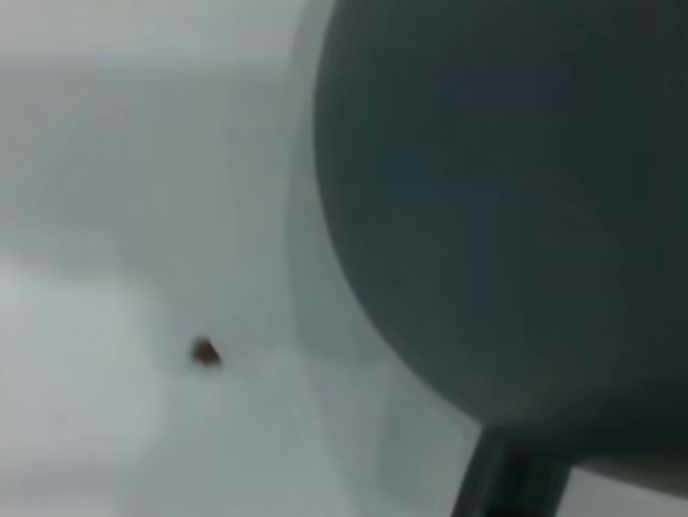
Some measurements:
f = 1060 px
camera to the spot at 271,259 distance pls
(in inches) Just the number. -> 6.7
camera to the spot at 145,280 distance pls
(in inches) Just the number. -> 6.5
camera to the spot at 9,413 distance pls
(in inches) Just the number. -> 6.3
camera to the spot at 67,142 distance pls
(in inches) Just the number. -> 6.3
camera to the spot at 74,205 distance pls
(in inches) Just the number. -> 6.3
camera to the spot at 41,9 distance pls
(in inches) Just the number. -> 6.2
